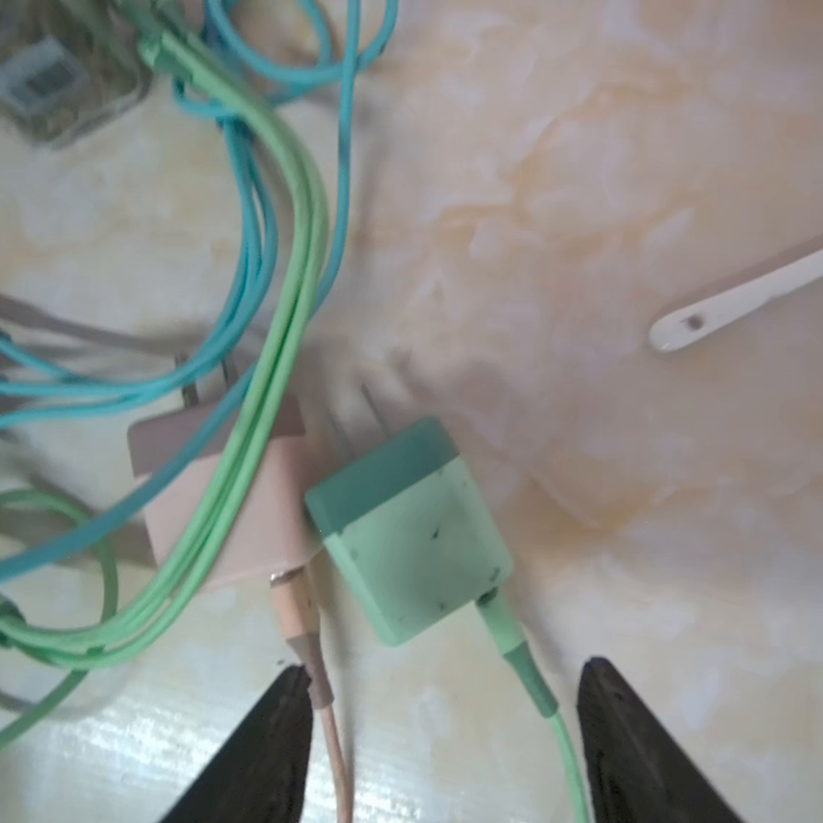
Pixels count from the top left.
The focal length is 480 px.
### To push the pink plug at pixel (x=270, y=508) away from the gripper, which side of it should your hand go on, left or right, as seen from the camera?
right

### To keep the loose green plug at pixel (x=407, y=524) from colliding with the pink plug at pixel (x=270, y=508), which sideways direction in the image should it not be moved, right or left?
left

